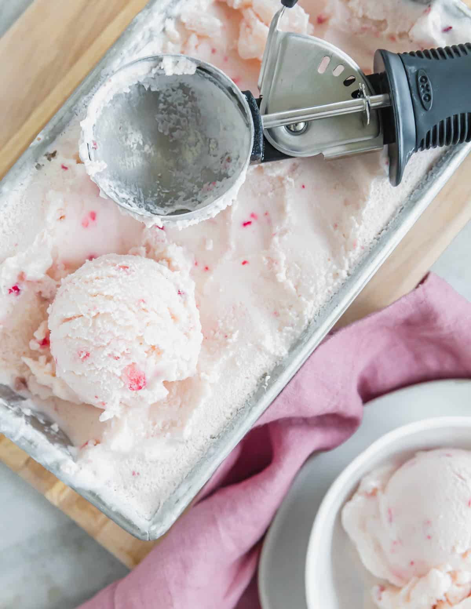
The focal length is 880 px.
Prompt: Exceeds 1.7 inches in width: the metal scoop bowl @ (168, 139)? True or false?
Response: True

Prompt: Jaw opening for the scoop of ice cream @ (123, 331)? Use inches.
Response: Something like 2.1 inches.

Prompt: Now find how far the scoop of ice cream @ (123, 331) is from the metal scoop bowl @ (168, 139). Use inches.
Response: It's about 2.7 inches.

Prompt: How much distance separates the camera from the scoop of ice cream @ (123, 331)? Use inches.
Response: The depth is 11.6 inches.

